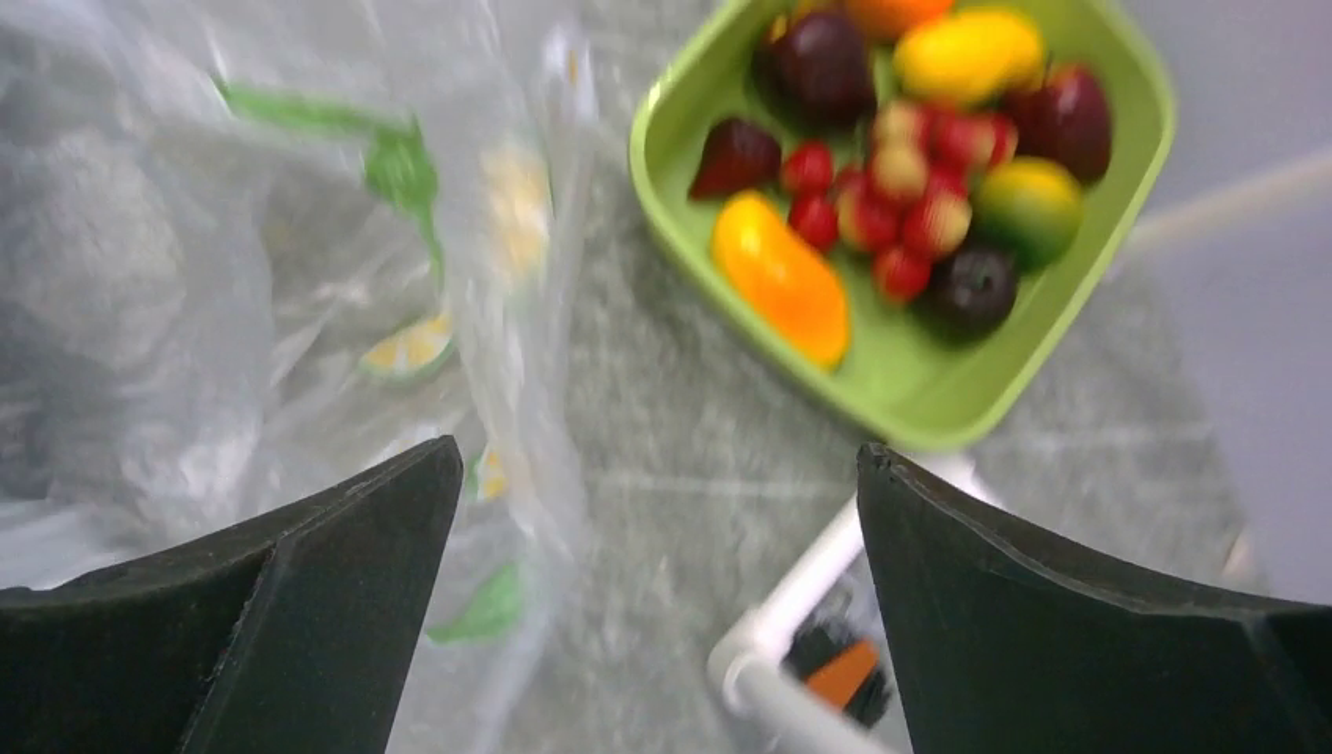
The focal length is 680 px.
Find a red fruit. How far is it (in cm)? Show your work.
Pixel: (742, 150)
Opposite edges: (702, 154), (774, 177)
Apparent size = √((774 − 702)² + (177 − 154)²) = 76 px
Actual size ≈ 4.8 cm
Depth = focal length × actual size / apparent size = 680 × 4.8 / 76 = 42.9 cm
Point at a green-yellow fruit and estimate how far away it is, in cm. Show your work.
Pixel: (1029, 195)
Opposite edges: (987, 174), (1072, 241)
Apparent size = √((1072 − 987)² + (241 − 174)²) = 108 px
Actual size ≈ 7.2 cm
Depth = focal length × actual size / apparent size = 680 × 7.2 / 108 = 45.3 cm
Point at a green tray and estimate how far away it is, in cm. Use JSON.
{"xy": [927, 391], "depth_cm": 45.8}
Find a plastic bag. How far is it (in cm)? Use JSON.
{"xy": [209, 388], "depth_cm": 36.2}
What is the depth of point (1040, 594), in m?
0.074
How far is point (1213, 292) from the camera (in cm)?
51.4
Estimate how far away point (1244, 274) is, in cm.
49.1
